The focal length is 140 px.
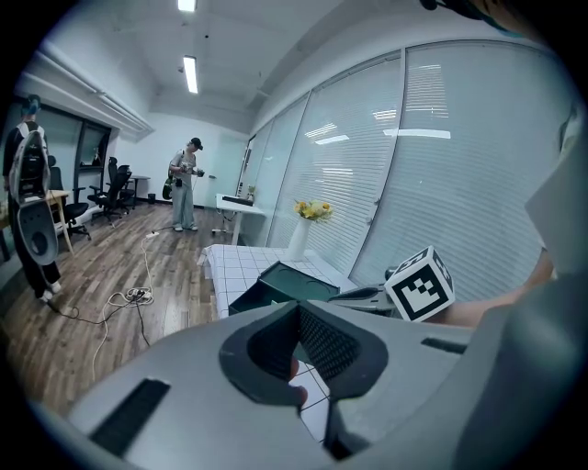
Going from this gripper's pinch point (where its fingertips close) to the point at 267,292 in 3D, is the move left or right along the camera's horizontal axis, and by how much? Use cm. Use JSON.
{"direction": "left", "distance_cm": 9.1}

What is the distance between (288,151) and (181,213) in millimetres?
2171

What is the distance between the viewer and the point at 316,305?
97 mm

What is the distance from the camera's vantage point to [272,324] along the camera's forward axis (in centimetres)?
7.5

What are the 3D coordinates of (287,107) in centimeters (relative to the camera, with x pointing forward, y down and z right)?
(167.0, -191.8, -12.6)

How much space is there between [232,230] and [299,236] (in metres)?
2.377

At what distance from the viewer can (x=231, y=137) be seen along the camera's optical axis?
3.309m

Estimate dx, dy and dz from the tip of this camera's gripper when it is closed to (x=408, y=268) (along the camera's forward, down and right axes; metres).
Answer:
(0.027, -0.012, 0.127)

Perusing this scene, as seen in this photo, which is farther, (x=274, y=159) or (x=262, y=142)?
(x=262, y=142)

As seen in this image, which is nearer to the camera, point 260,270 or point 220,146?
point 260,270

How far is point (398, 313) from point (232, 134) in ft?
15.620

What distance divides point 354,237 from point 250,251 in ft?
1.831

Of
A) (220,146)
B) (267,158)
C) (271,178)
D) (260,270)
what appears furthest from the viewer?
(220,146)

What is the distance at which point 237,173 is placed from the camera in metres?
3.772

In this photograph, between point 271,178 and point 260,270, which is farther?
point 271,178

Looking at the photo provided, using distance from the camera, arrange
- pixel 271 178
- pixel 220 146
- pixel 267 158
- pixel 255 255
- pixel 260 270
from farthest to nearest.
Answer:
pixel 220 146, pixel 267 158, pixel 271 178, pixel 255 255, pixel 260 270

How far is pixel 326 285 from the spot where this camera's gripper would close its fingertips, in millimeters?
387

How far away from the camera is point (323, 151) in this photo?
0.976 m

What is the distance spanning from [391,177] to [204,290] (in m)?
1.732

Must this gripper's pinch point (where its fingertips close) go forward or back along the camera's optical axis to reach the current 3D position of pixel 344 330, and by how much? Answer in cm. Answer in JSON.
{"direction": "back", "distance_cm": 4.5}

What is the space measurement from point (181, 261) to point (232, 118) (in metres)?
4.054

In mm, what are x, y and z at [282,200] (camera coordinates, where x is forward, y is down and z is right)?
(1443, -359, -137)

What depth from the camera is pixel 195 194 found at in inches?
130.72

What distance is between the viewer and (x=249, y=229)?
2.330 meters

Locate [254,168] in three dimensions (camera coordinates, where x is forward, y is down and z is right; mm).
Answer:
(2571, -1324, -829)

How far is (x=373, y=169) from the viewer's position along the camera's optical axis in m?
0.648

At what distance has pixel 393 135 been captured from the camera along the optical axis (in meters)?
0.541
